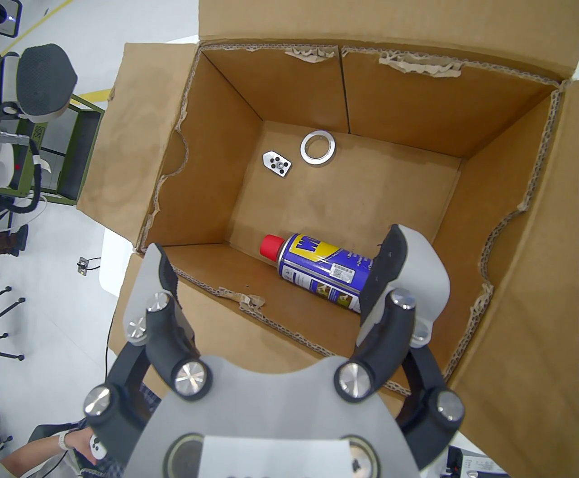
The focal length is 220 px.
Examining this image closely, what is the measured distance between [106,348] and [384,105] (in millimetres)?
2018

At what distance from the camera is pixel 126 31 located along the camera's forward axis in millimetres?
1593

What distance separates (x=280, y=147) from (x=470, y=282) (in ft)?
0.952

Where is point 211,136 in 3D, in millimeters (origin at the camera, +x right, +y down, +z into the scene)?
(-89, -118, 268)

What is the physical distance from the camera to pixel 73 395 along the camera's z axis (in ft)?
4.972

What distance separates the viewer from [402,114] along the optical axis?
0.685ft

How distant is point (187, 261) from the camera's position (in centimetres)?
24.1

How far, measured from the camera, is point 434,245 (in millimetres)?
255

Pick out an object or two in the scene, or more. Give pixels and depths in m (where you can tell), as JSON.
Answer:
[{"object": "can", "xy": [316, 266], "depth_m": 0.245}, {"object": "ring", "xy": [319, 146]}, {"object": "small metal plate", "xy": [276, 163], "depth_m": 0.321}]

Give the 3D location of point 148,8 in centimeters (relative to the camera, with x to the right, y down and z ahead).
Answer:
(-105.8, -176.1, 153.3)

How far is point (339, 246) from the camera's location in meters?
0.302

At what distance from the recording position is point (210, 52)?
21.2 centimetres

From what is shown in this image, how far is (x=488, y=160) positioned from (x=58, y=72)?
36.9cm

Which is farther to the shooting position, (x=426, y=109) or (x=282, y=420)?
(x=426, y=109)

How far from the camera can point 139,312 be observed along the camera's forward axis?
0.082 meters

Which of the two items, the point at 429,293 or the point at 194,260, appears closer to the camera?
the point at 429,293

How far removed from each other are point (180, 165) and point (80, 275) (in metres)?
1.945

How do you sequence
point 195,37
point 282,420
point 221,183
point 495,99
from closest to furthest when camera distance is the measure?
point 282,420 < point 495,99 < point 221,183 < point 195,37
